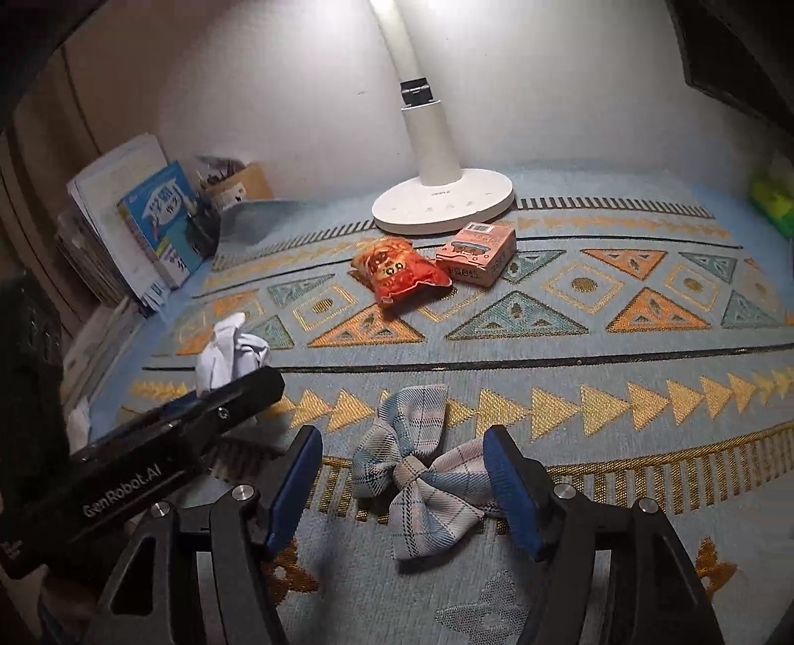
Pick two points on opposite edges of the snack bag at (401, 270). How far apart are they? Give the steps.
Physical size ≈ 4.2 cm
Edge pixels: (373, 290), (423, 256)
Apparent size = √((423 − 373)² + (290 − 256)²) = 60 px
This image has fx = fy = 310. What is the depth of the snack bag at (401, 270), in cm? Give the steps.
Depth = focal length × physical size ÷ apparent size = 310 × 4.2 ÷ 60 = 21.7 cm
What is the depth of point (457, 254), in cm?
20.0
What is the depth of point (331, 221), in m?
0.371
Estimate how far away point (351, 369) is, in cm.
18.7
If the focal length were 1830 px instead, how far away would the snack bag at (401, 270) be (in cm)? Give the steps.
Depth = focal length × physical size ÷ apparent size = 1830 × 4.2 ÷ 60 = 128.1 cm
